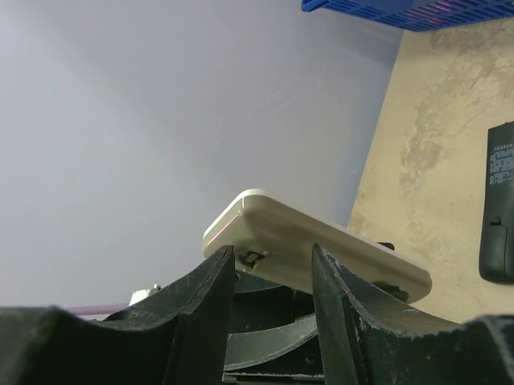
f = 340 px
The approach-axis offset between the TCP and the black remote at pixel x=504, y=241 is 12.4 centimetres.
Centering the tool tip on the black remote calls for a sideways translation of 24.7 centimetres to the right.
